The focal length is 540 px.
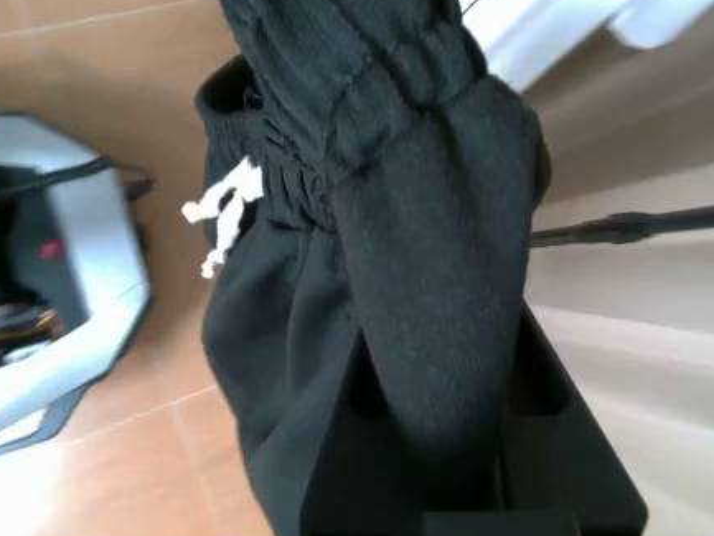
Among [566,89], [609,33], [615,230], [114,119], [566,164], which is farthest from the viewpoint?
[114,119]

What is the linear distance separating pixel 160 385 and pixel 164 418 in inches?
2.82

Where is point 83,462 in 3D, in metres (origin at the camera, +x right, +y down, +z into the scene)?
(-0.561, 0.401, 1.134)

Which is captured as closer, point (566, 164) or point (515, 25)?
point (515, 25)

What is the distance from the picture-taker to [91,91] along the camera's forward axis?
1154 millimetres

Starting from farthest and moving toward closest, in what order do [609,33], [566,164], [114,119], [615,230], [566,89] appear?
[114,119] > [566,164] > [566,89] > [609,33] > [615,230]

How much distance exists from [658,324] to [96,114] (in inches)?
45.06

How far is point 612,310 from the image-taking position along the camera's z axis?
89.0 cm

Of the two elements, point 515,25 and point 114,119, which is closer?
point 515,25

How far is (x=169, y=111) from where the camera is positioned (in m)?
1.19

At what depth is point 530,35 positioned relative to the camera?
0.68m

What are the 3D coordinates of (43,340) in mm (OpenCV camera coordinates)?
(-555, 129, 988)

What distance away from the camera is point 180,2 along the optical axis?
1203 millimetres

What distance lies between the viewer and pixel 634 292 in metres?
0.85

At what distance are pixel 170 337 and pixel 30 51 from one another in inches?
25.27

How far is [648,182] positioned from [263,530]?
107.7 centimetres

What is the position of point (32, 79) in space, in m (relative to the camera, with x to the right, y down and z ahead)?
(-0.653, -0.380, 1.125)

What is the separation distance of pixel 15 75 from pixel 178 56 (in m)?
0.32

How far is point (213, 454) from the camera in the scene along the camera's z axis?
1198mm

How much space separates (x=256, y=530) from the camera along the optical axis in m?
1.22

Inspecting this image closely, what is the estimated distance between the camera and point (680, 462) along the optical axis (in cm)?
85.7

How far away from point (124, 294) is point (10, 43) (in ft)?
2.00

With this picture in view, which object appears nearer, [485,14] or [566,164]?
[485,14]
